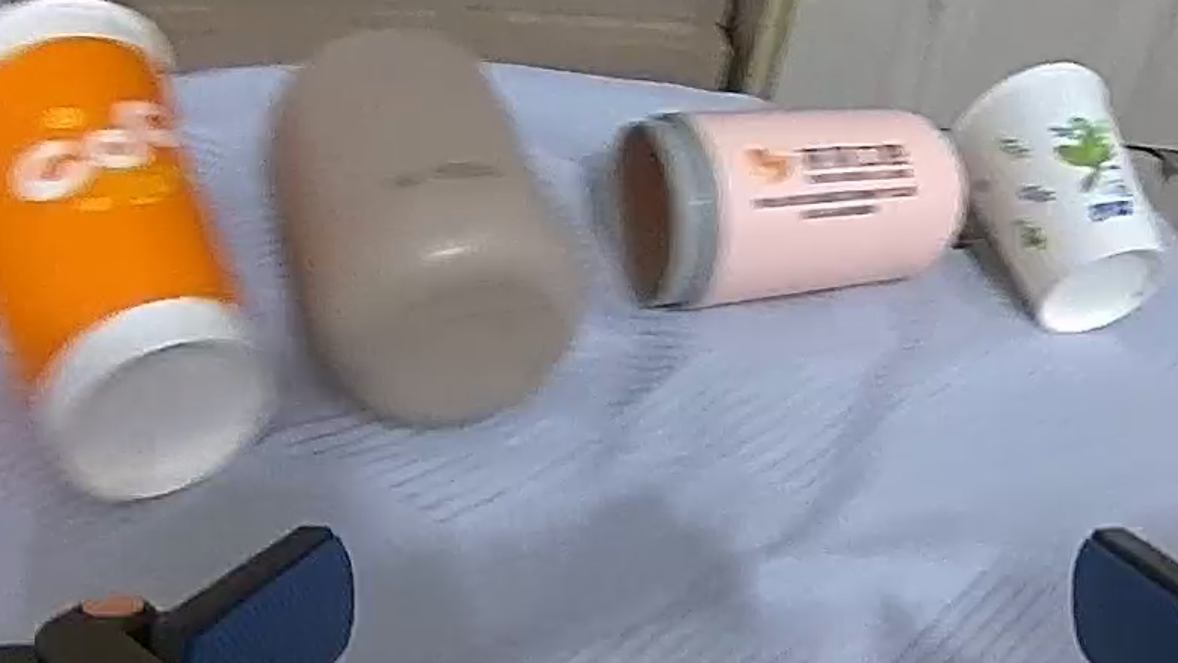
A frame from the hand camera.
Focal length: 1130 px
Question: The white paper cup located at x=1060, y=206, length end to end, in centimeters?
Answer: 9.8 cm.

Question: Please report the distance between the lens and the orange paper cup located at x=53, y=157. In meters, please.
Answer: 0.258 m.

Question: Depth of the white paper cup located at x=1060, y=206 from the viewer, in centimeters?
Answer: 38.0 cm.

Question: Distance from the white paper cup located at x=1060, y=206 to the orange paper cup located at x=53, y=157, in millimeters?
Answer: 318 mm.

